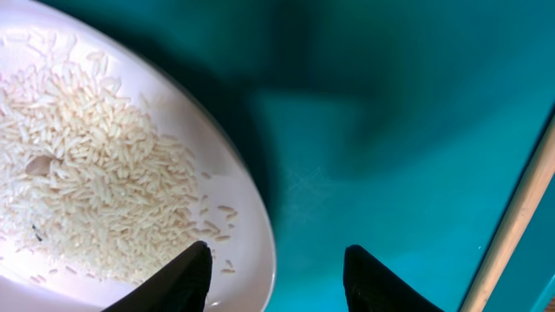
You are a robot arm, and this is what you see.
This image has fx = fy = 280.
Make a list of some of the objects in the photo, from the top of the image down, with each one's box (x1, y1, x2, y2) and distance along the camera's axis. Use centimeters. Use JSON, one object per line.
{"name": "white plate", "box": [0, 0, 276, 312], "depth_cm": 13.7}
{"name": "white rice grain", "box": [6, 32, 30, 42], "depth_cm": 9.4}
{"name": "wooden stick", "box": [461, 117, 555, 312], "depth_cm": 10.5}

